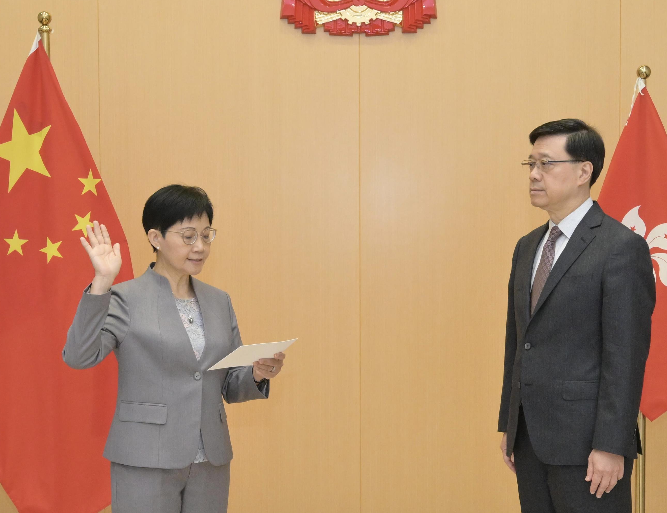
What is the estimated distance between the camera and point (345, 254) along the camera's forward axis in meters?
4.12

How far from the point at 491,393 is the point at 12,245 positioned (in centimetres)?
197

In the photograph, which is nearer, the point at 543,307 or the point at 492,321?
the point at 543,307

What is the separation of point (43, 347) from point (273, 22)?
160 cm

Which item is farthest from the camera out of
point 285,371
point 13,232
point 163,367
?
point 285,371

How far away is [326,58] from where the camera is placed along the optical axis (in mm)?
4102

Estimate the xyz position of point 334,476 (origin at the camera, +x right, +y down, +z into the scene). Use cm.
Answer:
(0, 91, 412)

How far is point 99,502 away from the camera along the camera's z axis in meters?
3.58

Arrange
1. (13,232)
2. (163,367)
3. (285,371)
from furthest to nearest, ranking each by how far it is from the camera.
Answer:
(285,371), (13,232), (163,367)

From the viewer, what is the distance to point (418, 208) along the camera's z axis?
410 cm

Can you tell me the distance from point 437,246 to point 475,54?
0.80 m

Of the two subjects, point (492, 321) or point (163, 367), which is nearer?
point (163, 367)

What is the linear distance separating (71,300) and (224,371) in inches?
39.0

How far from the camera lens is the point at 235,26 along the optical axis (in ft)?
13.5

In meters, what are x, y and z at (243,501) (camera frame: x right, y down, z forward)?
(-0.37, 1.02, 4.13)

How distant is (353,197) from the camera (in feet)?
13.5

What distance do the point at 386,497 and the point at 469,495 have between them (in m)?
0.35

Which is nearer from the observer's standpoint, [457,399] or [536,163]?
[536,163]

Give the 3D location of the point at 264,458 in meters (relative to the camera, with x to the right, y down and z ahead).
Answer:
(-0.29, 0.84, 4.13)

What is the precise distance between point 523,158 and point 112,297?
2061mm

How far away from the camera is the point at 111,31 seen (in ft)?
13.5

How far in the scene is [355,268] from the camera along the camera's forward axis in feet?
13.5

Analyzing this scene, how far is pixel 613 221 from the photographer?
2.63 metres
